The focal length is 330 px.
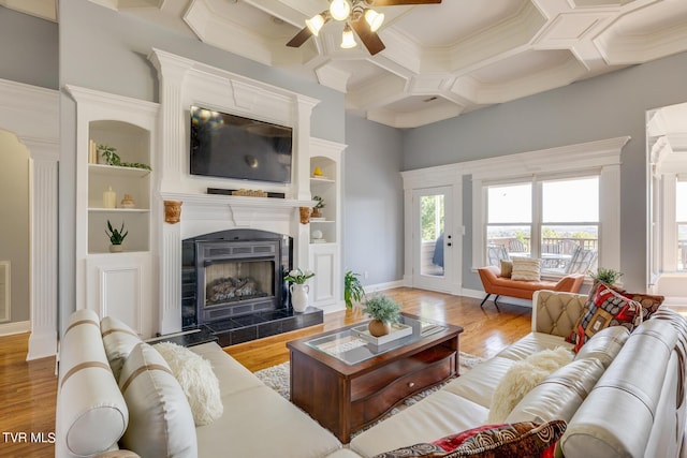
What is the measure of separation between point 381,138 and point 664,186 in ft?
16.3

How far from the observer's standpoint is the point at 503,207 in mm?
5633

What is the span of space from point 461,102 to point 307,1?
3.18 meters

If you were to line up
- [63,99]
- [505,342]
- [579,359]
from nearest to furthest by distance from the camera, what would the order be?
[579,359]
[63,99]
[505,342]

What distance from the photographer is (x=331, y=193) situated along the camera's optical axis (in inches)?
197

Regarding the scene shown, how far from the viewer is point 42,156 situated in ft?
10.9

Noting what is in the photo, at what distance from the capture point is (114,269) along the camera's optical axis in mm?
3178

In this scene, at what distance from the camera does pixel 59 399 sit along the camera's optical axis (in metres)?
1.03

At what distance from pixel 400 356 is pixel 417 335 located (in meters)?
0.39

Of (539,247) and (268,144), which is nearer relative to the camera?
(268,144)

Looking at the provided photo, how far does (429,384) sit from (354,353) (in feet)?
2.38

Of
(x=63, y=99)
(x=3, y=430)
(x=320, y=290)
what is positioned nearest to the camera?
(x=3, y=430)

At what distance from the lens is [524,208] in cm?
542

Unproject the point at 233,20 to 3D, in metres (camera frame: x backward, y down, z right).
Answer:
(-3.84, -2.40, -1.27)

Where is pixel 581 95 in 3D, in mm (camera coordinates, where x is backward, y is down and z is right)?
(-4703, -1878, 3355)

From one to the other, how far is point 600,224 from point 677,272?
7.53ft

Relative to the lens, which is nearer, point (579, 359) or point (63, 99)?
point (579, 359)

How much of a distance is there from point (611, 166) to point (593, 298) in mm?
3147

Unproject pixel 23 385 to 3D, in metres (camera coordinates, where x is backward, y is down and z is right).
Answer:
(-2.64, 1.24, -2.54)

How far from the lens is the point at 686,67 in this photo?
12.8 ft

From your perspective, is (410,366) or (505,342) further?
(505,342)

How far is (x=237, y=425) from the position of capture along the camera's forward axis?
1.39 m

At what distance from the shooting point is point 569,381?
1.08 metres
